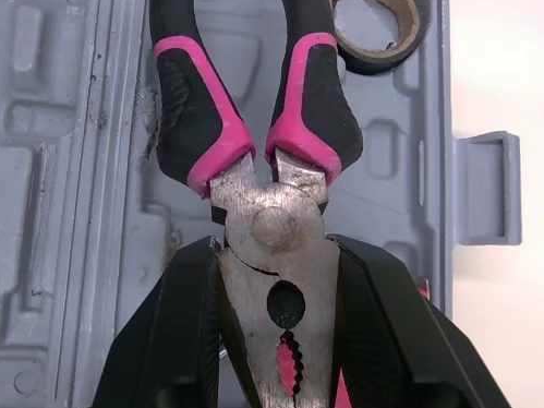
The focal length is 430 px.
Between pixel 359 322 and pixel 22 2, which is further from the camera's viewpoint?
pixel 22 2

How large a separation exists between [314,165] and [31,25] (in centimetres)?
12.2

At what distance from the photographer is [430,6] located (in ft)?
0.569

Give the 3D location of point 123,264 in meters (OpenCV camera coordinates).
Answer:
(-0.049, 0.020, 0.136)

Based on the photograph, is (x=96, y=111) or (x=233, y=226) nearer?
(x=233, y=226)

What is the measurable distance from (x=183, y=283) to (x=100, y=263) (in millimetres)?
71

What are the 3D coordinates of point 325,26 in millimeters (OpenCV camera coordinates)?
(13, -45, 109)

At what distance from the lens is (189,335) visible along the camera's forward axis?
0.206ft

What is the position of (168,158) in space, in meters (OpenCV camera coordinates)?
(-0.023, -0.010, 0.094)

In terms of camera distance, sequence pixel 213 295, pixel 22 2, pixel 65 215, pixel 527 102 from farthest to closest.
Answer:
1. pixel 527 102
2. pixel 22 2
3. pixel 65 215
4. pixel 213 295

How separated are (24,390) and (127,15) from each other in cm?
13.5

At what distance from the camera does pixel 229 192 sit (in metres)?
0.090

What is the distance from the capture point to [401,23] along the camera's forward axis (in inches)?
6.99

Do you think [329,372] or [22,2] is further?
[22,2]

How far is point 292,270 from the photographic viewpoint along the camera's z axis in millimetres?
83

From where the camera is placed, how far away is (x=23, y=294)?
0.442ft

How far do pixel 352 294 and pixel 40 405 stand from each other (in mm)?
122

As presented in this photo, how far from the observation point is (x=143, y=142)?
0.471 ft

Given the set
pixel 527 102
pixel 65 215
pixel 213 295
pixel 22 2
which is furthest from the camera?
pixel 527 102

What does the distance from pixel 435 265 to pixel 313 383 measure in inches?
3.78

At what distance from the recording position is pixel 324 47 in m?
0.106

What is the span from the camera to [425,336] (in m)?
0.064

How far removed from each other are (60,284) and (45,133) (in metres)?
0.058
